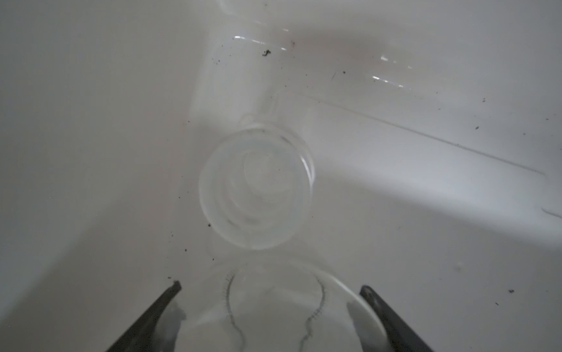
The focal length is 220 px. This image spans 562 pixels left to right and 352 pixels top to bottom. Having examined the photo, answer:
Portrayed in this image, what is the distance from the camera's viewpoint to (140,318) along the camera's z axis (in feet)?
0.235

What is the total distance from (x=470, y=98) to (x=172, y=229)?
0.206 meters

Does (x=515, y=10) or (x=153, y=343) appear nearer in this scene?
(x=153, y=343)

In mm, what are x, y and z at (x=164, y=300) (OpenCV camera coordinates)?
(-45, 44, 81)

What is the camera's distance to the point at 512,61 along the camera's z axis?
13.2 centimetres

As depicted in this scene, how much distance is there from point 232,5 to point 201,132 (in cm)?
7.7

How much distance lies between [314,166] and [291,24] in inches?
3.27

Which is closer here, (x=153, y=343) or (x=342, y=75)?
(x=153, y=343)

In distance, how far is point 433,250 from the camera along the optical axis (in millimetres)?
147

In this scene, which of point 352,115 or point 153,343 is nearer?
point 153,343

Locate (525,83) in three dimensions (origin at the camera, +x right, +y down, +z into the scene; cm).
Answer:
(14.1, -5.0, 13.3)

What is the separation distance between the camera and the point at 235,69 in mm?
139

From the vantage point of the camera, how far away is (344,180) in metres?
0.144

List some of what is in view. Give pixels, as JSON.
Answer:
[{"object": "graduated glass vessel", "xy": [273, 317]}]

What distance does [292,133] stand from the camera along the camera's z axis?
0.143 m

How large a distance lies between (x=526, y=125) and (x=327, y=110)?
0.116 m

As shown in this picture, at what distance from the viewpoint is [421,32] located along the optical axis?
0.131m

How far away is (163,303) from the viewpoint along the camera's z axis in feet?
0.262
